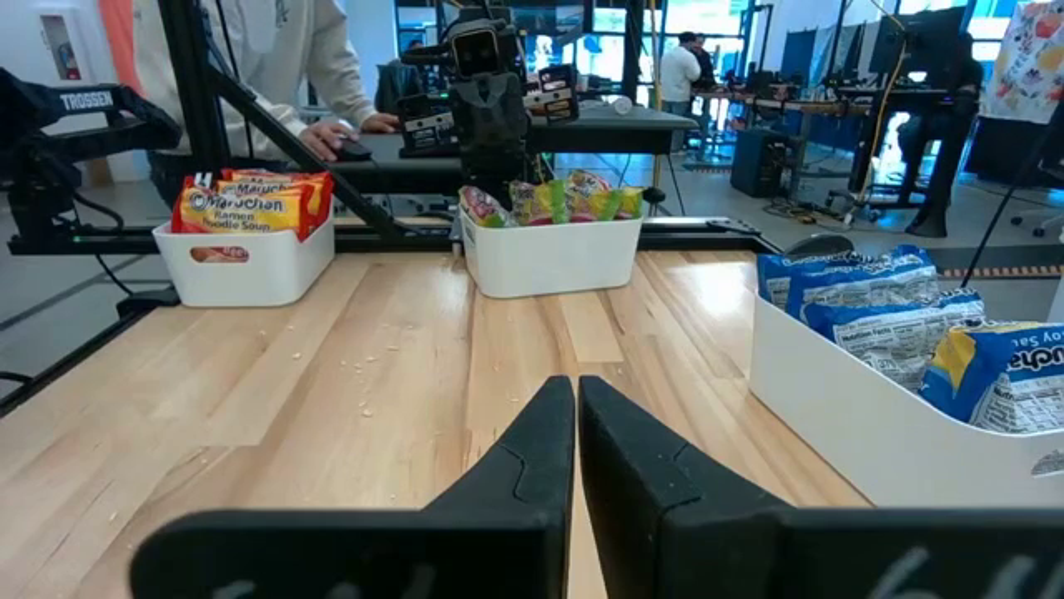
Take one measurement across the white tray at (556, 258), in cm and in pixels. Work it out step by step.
Real span ≈ 7.8 cm
Edge pixels: (547, 292), (550, 224)
Span in the image = sqrt((550 - 547)^2 + (292 - 224)^2) = 68 px
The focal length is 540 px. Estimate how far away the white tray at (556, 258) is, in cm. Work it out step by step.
Depth = focal length * real span / span in the image = 540 * 7.8 / 68 = 61.9 cm
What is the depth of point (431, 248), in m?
0.745
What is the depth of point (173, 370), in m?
0.447
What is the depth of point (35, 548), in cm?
28.1
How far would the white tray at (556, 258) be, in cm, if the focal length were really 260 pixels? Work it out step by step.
Depth = focal length * real span / span in the image = 260 * 7.8 / 68 = 29.8 cm
